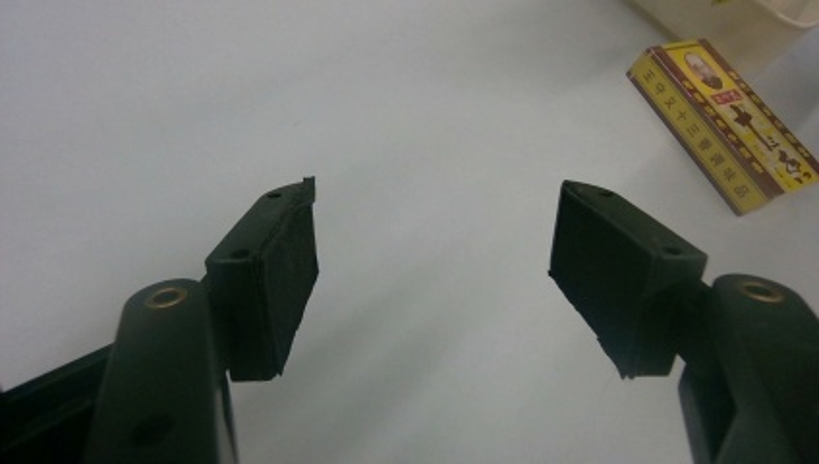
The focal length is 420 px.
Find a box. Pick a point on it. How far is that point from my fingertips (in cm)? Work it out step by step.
Where the fingertips would meet: pixel (428, 214), depth ≈ 10.8 cm
Box: pixel (758, 165), depth ≈ 24.1 cm
Ahead = object depth - fingertip depth = 24.1 - 10.8 = 13.3 cm
Right of the fingertips ≈ 19.7 cm
Down from the fingertips ≈ -3.4 cm
Straight-line distance = √(ahead² + right² + down²) = √(13.3² + 19.7² + (-3.4)²) = 24.0 cm
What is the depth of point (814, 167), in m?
0.25
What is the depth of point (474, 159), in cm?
22.3
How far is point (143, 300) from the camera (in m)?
0.07
